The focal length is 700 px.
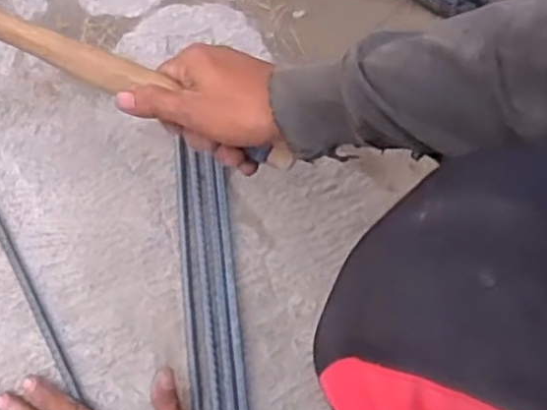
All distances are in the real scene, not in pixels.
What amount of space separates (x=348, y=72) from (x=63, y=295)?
0.325 metres

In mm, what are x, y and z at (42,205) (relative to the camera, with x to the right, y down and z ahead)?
(-212, 0, 619)

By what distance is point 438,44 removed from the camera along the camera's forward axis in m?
0.421

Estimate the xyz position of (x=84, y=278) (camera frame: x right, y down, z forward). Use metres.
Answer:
(-0.168, 0.065, 0.603)

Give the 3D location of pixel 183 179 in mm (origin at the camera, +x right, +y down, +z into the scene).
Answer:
(-85, -24, 642)

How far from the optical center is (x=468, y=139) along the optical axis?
16.11 inches

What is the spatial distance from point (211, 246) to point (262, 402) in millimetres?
139

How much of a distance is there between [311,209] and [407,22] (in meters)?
0.231

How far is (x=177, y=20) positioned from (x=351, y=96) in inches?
13.16

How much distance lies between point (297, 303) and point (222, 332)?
7.0cm

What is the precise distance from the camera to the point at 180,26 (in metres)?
0.698

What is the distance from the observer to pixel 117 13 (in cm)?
69.4

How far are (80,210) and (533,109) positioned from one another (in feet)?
1.292

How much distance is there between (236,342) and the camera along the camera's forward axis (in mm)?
600

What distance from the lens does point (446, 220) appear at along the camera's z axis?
0.793ft

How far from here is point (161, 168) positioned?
0.646 m

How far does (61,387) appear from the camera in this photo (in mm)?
565

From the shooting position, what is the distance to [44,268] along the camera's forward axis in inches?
23.66
